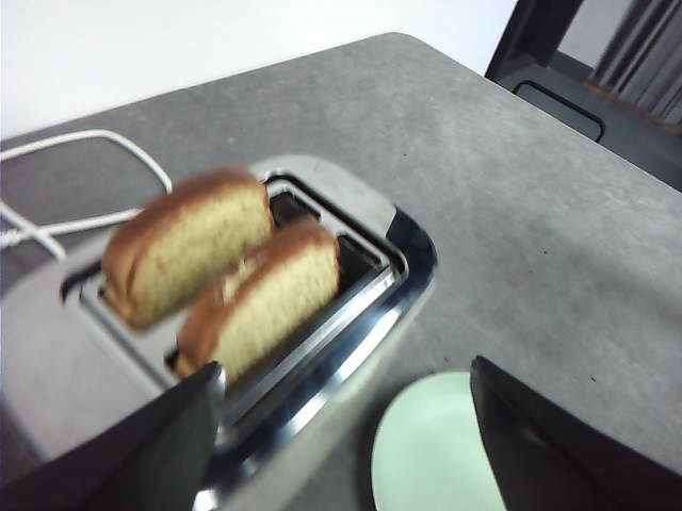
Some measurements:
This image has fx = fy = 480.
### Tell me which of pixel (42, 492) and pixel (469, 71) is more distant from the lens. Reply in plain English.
Pixel (469, 71) is deeper.

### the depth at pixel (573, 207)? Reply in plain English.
I'd say 75.3 cm.

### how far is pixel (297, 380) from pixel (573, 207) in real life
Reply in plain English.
64.9 cm

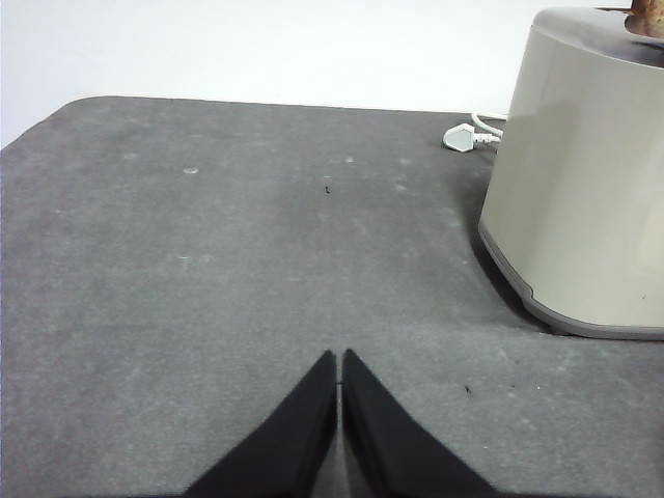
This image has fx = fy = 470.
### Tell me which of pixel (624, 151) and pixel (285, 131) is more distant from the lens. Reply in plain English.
Pixel (285, 131) is deeper.

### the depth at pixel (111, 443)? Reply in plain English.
I'd say 22.9 cm.

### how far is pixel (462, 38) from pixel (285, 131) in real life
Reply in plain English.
29.6 cm

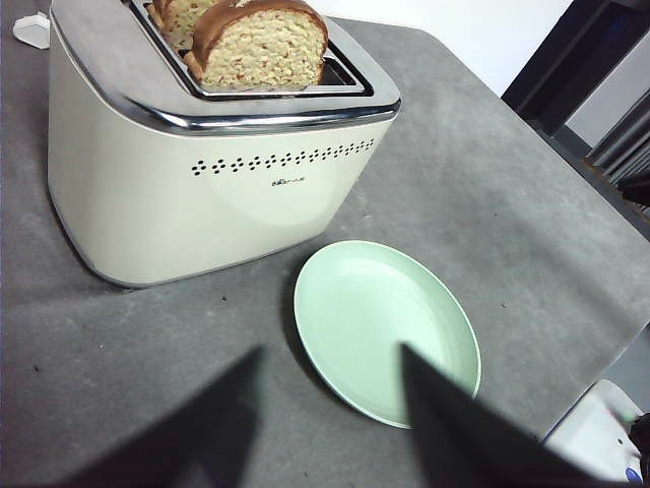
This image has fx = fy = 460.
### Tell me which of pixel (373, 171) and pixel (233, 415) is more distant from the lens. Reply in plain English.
Pixel (373, 171) is deeper.

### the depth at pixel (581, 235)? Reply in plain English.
I'd say 80.1 cm.

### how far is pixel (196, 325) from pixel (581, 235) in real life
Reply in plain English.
68.9 cm

